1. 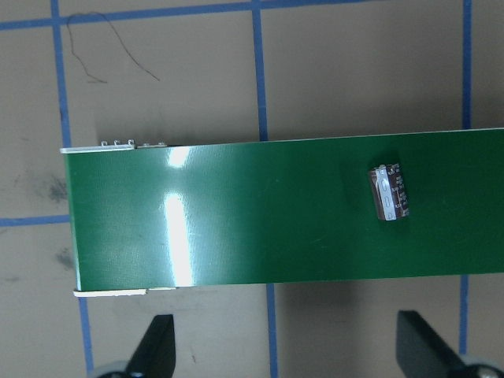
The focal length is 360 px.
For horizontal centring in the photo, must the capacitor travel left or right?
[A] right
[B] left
B
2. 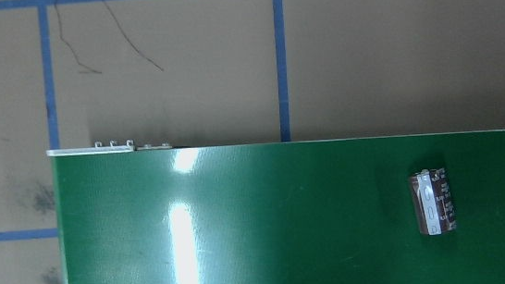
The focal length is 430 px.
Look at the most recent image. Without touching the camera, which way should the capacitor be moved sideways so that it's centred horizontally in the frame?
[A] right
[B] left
B
